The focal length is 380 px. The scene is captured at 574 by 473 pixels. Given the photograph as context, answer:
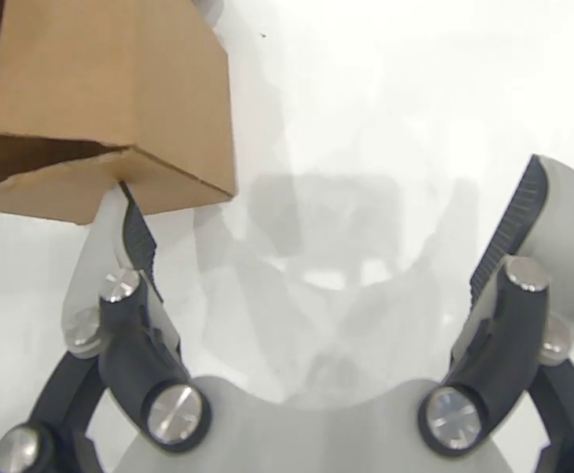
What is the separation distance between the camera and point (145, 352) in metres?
0.082

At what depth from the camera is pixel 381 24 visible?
174 mm

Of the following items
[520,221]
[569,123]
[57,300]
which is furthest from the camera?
[57,300]

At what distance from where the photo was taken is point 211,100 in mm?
161

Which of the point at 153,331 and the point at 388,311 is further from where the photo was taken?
the point at 388,311

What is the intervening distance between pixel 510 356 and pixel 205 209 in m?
0.142

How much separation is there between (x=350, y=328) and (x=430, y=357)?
0.113 feet

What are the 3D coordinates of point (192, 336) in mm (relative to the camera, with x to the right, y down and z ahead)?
(-42, 44, 182)

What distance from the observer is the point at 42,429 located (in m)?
0.080

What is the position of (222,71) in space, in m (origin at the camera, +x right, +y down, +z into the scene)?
(-0.031, -0.082, 0.177)

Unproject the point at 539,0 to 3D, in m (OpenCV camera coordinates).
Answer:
(0.129, -0.117, 0.162)

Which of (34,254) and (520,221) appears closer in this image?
(520,221)

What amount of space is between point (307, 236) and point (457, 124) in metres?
0.087

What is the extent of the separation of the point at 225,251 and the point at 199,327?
3.5 centimetres

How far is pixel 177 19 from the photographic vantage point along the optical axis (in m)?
0.133

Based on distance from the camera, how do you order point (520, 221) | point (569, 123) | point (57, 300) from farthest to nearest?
point (57, 300)
point (569, 123)
point (520, 221)

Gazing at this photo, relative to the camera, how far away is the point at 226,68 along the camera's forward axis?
181 millimetres

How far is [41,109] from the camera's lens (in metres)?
0.109

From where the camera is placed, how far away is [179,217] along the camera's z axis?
0.612ft

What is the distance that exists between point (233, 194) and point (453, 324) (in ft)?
0.365

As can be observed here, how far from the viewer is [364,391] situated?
16.9 cm

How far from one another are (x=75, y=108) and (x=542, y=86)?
0.195 metres
